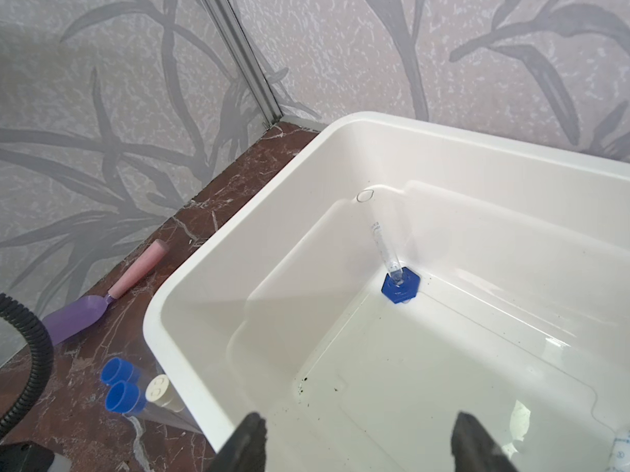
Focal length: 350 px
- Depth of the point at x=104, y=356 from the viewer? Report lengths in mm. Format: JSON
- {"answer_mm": 507}
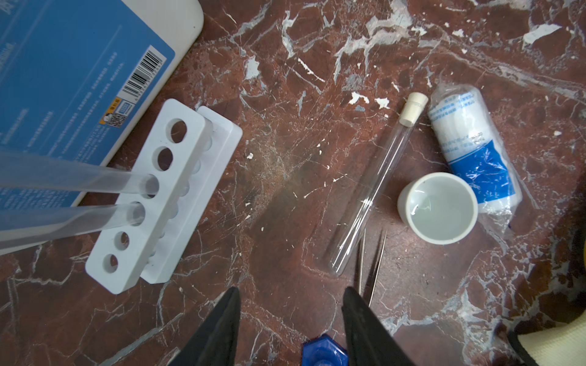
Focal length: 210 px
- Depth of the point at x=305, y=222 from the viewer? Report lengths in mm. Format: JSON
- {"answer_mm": 187}
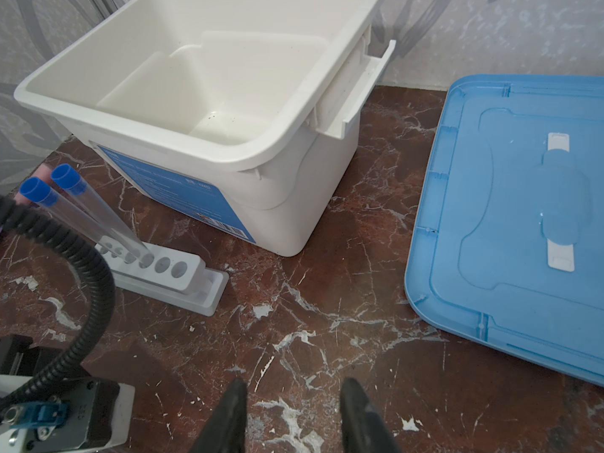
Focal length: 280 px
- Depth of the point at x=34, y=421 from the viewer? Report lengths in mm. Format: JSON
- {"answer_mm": 130}
